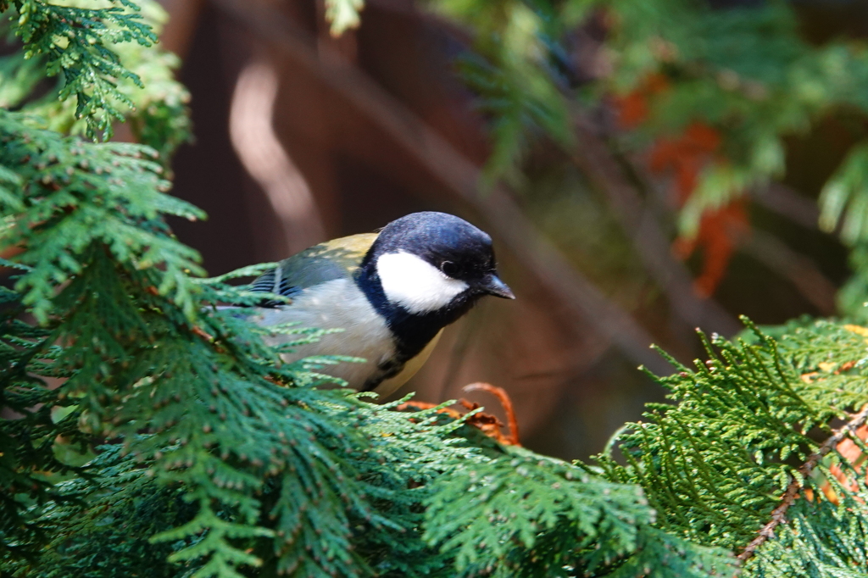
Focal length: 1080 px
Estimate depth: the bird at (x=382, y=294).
Somewhere near 21.3 cm.

